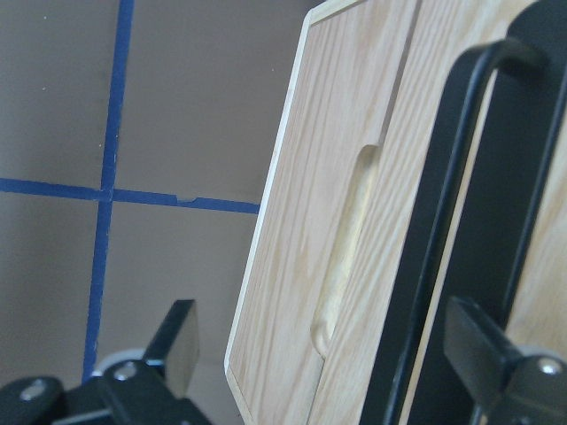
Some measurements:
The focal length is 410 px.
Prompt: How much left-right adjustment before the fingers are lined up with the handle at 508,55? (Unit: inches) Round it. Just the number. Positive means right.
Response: 2

